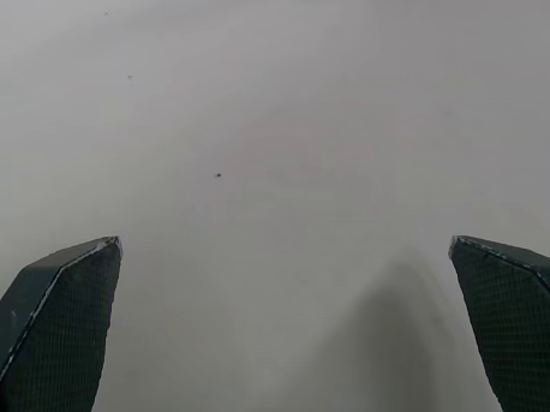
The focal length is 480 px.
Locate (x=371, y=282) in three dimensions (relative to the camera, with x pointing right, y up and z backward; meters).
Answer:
(0.023, -0.019, -0.116)

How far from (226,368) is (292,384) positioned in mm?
15

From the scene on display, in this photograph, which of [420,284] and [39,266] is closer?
[39,266]

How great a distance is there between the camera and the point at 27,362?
0.195 feet

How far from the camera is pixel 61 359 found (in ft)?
0.224

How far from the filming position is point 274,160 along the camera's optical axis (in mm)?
139

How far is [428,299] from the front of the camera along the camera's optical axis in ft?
0.368

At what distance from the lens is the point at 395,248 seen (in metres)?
0.121

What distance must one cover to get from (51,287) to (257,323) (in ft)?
0.180

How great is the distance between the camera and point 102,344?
0.280 feet

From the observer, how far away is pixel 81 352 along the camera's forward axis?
0.076 metres

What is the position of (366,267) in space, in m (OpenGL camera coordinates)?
(0.022, -0.015, -0.118)

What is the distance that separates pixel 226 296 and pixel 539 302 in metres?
0.067

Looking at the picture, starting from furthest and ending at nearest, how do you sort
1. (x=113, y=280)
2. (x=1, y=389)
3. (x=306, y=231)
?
(x=306, y=231)
(x=113, y=280)
(x=1, y=389)

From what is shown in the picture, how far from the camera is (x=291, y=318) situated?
0.112 meters

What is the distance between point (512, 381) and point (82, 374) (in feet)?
0.236

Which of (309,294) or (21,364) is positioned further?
(309,294)

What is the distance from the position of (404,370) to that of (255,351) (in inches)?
1.28

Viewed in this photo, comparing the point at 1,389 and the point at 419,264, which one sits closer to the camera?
the point at 1,389

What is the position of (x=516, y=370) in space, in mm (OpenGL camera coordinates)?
(40, -27, -80)

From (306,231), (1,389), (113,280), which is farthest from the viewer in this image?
(306,231)

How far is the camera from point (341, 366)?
0.105 m

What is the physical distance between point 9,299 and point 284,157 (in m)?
0.089
